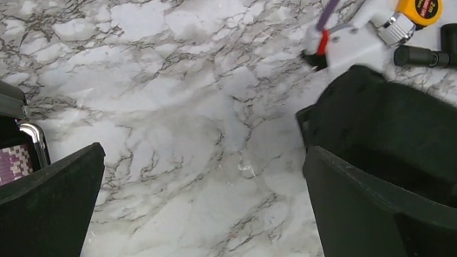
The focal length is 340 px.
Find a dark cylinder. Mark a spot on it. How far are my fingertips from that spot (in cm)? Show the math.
Where the fingertips would meet: pixel (203, 154), depth ≈ 14.9 cm
Dark cylinder: pixel (450, 29), depth ≈ 46.8 cm
Ahead = object depth - fingertip depth = 46.8 - 14.9 = 31.9 cm
Right of the fingertips ≈ 33.0 cm
Down from the fingertips ≈ -13.3 cm
Straight-line distance = √(ahead² + right² + down²) = √(31.9² + 33.0² + (-13.3)²) = 47.8 cm
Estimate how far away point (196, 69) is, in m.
0.385
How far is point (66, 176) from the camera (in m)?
0.115
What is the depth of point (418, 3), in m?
0.448
